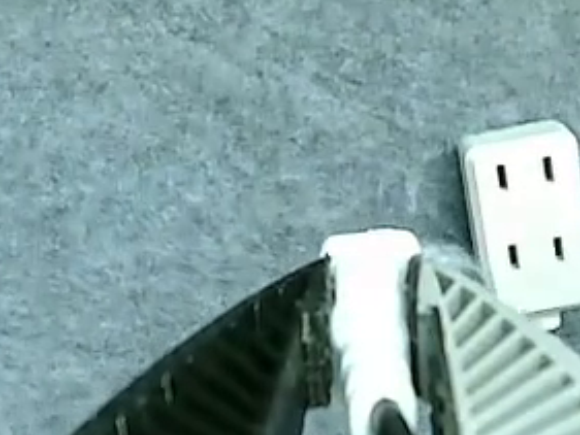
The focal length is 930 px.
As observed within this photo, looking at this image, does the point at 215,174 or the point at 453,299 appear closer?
the point at 453,299

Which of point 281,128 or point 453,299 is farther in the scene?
point 281,128

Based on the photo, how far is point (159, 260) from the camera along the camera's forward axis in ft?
0.856

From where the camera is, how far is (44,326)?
0.266 metres

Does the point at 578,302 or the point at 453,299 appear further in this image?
the point at 578,302

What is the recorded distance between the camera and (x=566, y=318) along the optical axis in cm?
26.2

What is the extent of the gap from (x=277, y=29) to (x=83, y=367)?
108 mm

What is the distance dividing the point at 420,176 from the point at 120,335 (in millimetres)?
93

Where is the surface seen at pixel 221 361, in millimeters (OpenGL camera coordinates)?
(-8, -17, -113)

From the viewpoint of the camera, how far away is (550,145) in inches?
9.30

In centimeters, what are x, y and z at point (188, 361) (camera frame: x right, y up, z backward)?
(-1.1, -1.7, -11.1)

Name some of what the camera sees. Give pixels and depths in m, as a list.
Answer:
- white two-prong plug (370, 353): 0.125 m
- white outlet socket (527, 213): 0.241 m

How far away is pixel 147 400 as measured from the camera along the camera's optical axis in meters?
0.103

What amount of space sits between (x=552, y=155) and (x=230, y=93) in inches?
3.42

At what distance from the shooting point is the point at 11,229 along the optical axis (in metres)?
0.259

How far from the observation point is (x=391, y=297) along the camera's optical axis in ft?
0.437

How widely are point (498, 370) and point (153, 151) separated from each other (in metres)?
0.162

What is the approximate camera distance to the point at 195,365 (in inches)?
4.36
